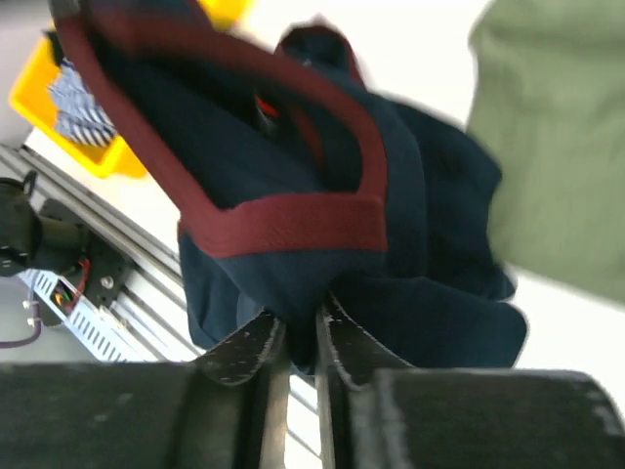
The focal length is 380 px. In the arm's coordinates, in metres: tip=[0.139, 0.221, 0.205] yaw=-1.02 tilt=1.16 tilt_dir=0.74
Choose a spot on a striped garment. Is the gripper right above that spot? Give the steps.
Striped garment: at (83, 122)
Going straight down, the gripper lands at: (302, 289)
Gap right in the image ≈ -0.355 m
Gap up in the image ≈ 0.234 m
Image right, in the arm's axes = (cos(yaw), sin(yaw)) = (cos(-1.02), sin(-1.02)) = (0.523, -0.852)
Image up, in the arm's axes = (-sin(yaw), cos(yaw)) = (0.852, 0.523)
Move = gap right × image right + gap up × image up = -0.355 × (0.523, -0.852) + 0.234 × (0.852, 0.523) = (0.014, 0.425) m
New position = tip + move = (0.139, 0.221) + (0.014, 0.425) = (0.153, 0.646) m
Length of the move = √(0.014² + 0.425²) = 0.425 m
Lined up (within 0.02 m)? 0.425 ≥ 0.02, so no
